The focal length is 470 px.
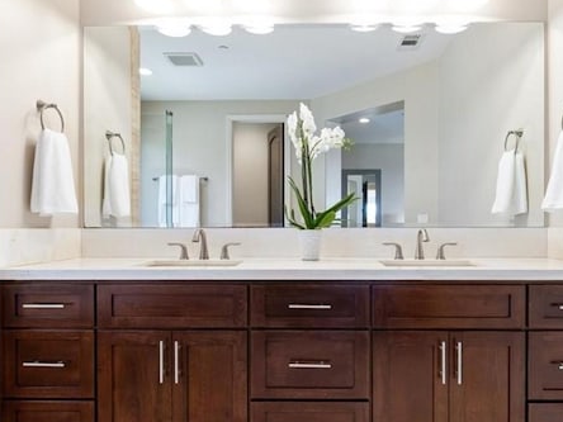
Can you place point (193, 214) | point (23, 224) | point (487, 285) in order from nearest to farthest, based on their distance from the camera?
1. point (487, 285)
2. point (23, 224)
3. point (193, 214)

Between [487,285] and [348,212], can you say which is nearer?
[487,285]

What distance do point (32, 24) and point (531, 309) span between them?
243 cm

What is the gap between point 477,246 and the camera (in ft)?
7.76

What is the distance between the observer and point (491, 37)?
237 cm

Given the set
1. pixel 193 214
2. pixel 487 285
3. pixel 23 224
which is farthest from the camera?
pixel 193 214

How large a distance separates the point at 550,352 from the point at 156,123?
2.15 m

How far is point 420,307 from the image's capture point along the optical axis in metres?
1.77

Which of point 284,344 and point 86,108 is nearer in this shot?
point 284,344

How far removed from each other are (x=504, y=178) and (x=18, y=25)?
2344mm

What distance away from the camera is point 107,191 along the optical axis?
256 cm

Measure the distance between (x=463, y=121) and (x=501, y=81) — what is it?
0.90ft

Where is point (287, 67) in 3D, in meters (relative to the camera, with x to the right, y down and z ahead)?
(0.03, -0.75, 2.51)

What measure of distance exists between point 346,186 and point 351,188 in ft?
0.09

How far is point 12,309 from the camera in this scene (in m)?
1.90

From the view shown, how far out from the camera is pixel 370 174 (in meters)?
2.44

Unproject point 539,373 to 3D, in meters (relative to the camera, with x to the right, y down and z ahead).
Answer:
(0.99, 0.62, 1.72)

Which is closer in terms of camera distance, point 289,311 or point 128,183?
point 289,311

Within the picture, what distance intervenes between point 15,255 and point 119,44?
1.20 m

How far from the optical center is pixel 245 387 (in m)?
1.82

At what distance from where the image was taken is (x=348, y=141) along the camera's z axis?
8.06ft

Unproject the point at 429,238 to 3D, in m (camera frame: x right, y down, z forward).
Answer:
(0.76, 0.14, 2.38)

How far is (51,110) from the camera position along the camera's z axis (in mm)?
2348
